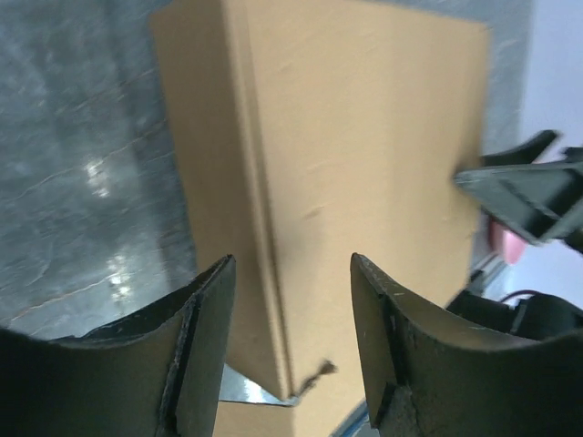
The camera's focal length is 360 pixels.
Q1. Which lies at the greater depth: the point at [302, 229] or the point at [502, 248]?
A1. The point at [502, 248]

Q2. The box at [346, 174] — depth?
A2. 17.9 centimetres

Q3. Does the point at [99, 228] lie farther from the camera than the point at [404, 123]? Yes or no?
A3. No

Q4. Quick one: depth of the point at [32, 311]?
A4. 14.3 centimetres

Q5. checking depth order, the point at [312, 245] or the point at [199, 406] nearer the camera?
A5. The point at [199, 406]

